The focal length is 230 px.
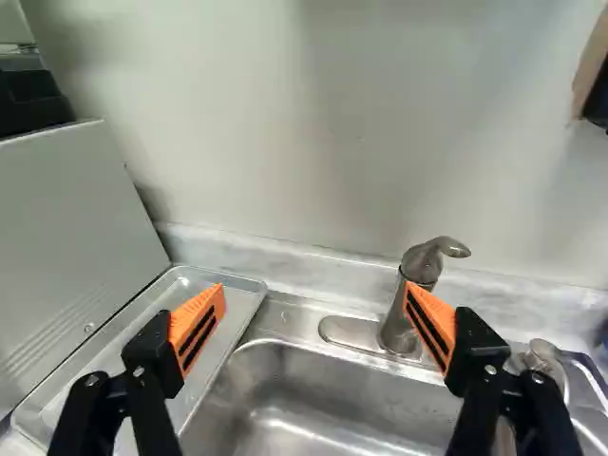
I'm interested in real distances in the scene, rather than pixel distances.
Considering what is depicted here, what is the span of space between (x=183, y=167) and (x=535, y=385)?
514 millimetres

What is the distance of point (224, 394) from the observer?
337mm

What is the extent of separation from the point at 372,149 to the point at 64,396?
56.2 cm

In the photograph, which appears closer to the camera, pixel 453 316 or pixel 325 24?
pixel 453 316

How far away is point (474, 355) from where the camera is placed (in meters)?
0.105

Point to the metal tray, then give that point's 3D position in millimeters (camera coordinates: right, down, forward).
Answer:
[185, 283], at (-274, 100, 486)

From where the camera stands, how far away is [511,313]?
377 mm

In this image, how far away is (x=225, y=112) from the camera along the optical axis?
13.71 inches

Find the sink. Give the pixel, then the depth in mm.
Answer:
[332, 393], 395 mm

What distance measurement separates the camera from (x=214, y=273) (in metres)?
0.483

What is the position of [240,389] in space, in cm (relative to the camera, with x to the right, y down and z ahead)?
(-12.0, 25.6, 37.4)

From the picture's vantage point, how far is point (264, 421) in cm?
43.0

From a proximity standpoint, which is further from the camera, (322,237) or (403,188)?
(322,237)

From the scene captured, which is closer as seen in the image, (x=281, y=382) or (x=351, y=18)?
(x=351, y=18)

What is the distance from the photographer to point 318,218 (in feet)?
1.355

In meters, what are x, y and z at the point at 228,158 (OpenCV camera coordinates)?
(-0.146, -0.137, 0.391)

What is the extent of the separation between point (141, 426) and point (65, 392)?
39.6 centimetres

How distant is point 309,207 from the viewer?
405 millimetres

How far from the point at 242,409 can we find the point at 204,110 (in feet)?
1.672
